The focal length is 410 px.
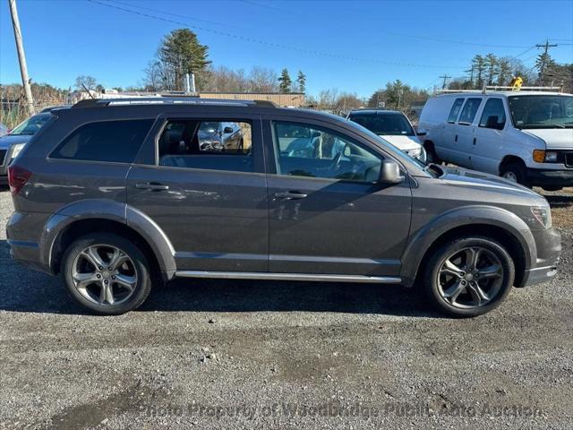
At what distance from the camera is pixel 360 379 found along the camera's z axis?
114 inches

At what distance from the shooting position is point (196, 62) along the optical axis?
62.2 m

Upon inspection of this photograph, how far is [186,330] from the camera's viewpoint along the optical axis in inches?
139

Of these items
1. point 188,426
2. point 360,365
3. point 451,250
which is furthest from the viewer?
point 451,250

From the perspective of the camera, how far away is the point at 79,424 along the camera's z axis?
2.45 meters

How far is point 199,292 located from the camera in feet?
13.9

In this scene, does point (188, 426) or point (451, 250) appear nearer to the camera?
point (188, 426)

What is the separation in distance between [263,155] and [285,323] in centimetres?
150

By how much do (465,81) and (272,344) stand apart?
196ft

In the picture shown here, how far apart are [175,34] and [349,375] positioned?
6753 centimetres

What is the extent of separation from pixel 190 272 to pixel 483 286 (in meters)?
2.67

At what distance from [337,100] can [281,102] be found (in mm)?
15868

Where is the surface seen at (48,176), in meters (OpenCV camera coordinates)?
(-2.05, -0.34, 3.53)

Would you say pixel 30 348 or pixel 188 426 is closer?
pixel 188 426

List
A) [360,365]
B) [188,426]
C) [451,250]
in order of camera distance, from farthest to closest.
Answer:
[451,250] → [360,365] → [188,426]

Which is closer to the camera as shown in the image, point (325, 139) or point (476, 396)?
point (476, 396)

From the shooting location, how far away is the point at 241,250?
3621 mm

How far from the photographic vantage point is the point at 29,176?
355 cm

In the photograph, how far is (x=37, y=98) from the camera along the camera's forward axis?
2470cm

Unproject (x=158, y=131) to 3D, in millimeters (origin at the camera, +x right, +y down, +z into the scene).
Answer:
(-1123, -732, 3582)

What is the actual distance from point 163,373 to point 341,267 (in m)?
1.67

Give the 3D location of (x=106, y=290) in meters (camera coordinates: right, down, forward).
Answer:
(-1.64, 0.69, 3.72)

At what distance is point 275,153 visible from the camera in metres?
3.56
